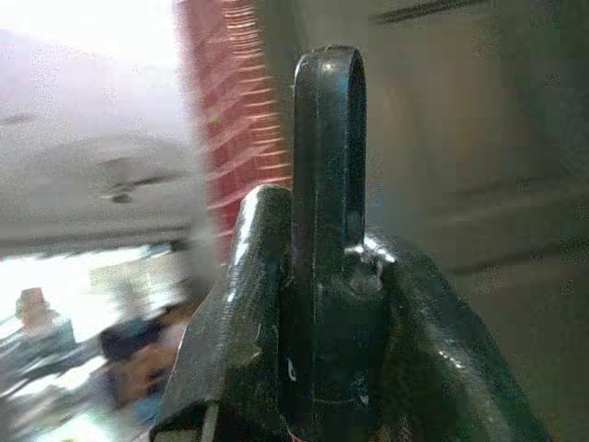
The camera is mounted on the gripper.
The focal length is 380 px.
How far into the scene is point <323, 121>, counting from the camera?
~65 mm

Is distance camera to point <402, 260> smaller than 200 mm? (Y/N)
Y

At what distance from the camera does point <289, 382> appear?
~68 mm

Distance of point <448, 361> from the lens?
~55 mm

